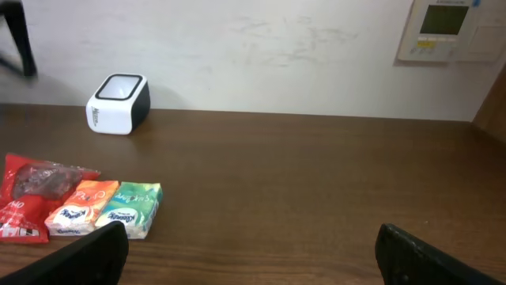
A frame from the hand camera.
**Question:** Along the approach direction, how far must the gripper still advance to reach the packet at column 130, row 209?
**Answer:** about 16.1 centimetres

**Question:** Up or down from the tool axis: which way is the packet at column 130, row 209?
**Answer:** down

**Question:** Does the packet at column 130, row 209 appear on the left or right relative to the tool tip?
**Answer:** left

